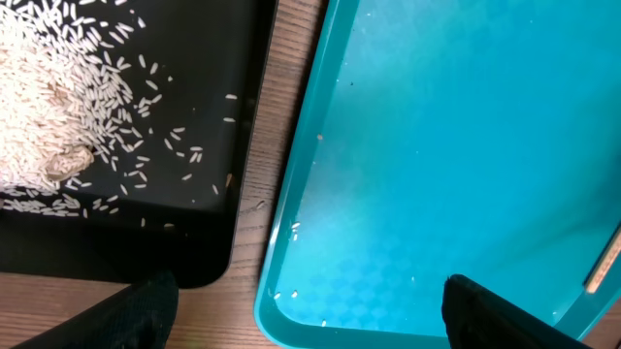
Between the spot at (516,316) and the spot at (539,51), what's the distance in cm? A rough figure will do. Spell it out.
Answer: eighteen centimetres
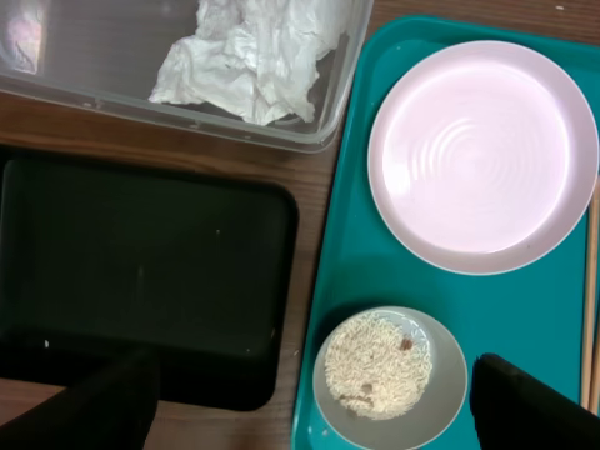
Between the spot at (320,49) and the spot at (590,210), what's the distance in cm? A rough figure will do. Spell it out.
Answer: twenty-six centimetres
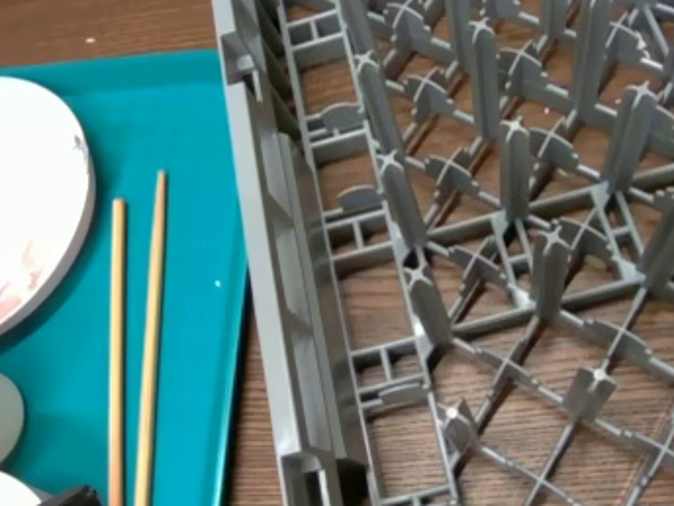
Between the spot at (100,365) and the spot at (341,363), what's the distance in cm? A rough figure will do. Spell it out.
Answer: fifteen centimetres
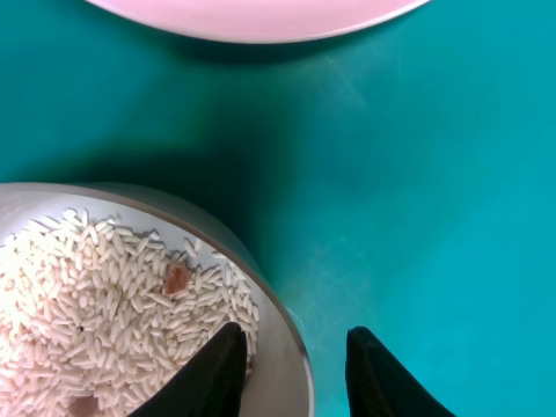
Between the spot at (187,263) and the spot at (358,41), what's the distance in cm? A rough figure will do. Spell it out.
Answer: nine centimetres
